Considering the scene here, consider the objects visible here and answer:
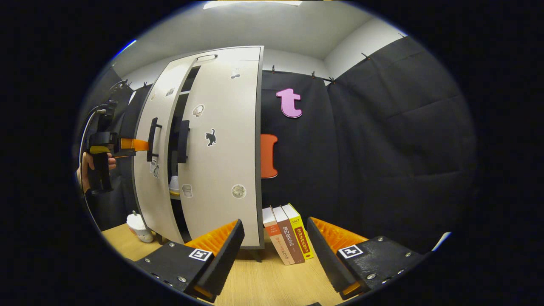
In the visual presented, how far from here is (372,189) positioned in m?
0.603

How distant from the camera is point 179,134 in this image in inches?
12.78

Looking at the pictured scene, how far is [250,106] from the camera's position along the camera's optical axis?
396 millimetres

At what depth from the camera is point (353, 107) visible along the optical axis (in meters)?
0.762

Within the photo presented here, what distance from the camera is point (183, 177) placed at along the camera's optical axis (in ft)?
1.158

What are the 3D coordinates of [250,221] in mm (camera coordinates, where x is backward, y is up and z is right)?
(-376, -230, -69)

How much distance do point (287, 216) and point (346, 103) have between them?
94.2 centimetres

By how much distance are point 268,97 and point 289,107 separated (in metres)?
0.170

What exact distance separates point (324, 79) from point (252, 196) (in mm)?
1217

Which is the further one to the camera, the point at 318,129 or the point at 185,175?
the point at 318,129

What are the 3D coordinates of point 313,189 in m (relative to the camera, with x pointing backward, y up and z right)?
(-0.843, -0.250, 0.269)

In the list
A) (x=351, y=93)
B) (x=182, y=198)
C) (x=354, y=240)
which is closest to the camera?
(x=354, y=240)

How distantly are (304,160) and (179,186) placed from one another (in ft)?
2.375

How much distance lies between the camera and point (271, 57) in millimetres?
1371

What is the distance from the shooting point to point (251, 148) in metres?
0.388

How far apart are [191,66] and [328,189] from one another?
3.684 feet

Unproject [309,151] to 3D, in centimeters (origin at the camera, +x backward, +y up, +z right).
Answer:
(-86.9, 3.6, 24.3)

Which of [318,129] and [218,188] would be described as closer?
[218,188]

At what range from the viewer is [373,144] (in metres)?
0.615

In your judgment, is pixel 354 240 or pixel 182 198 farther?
pixel 182 198

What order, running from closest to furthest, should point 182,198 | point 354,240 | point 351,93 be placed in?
point 354,240 → point 182,198 → point 351,93

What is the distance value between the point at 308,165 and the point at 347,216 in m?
0.501

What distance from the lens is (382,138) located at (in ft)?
1.830
